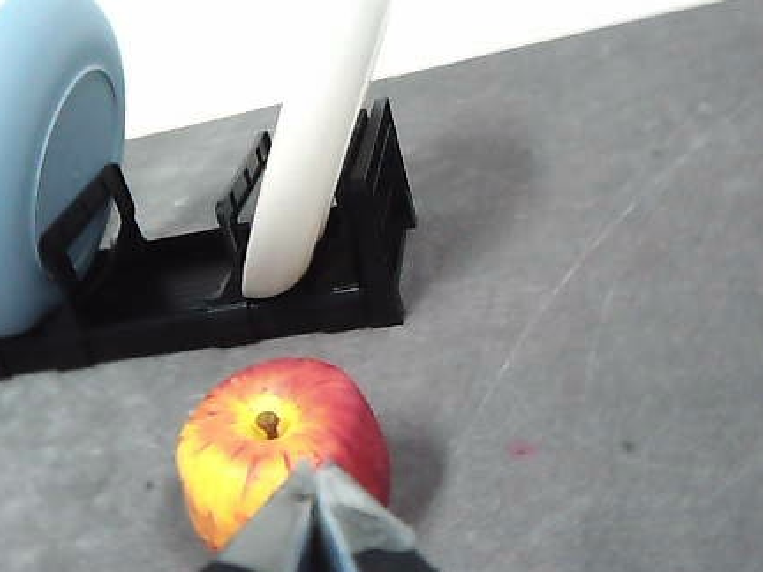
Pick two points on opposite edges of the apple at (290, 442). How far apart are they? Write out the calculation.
Physical span ≈ 6.6 cm
Edges: (178, 473), (376, 419)
Apparent span = √((376 - 178)² + (473 - 419)²) = 205 px
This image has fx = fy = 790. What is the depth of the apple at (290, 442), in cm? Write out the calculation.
Distance from the camera = focal length × physical span / apparent span = 790 × 6.6 / 205 = 25.4 cm
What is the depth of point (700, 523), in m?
0.254
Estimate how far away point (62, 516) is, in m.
0.346
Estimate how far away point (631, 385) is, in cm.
31.5
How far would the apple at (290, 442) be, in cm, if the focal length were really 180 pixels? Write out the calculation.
Distance from the camera = focal length × physical span / apparent span = 180 × 6.6 / 205 = 5.8 cm
